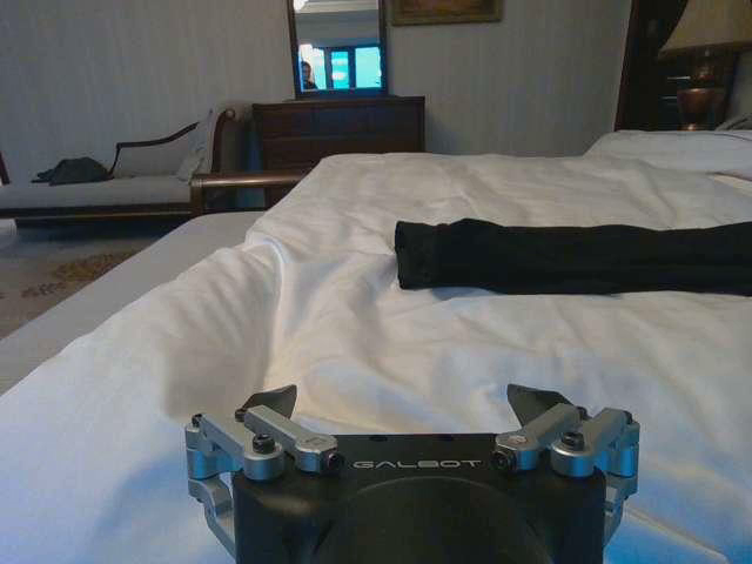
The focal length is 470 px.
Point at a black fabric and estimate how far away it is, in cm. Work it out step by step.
Pixel: (72, 170)
Edge pixels: (38, 174), (105, 168)
Size in the image = √((105 - 38)² + (174 - 168)²) = 67 px
Physical size ≈ 49.5 cm
Depth = focal length · physical size / size in the image = 470 · 49.5 / 67 = 347.2 cm
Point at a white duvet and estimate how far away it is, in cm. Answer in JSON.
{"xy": [301, 306], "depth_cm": 47.7}
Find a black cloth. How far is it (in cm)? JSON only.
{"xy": [606, 259], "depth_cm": 50.5}
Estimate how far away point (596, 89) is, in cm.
350.4
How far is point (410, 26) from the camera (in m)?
3.332
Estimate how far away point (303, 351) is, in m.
0.382
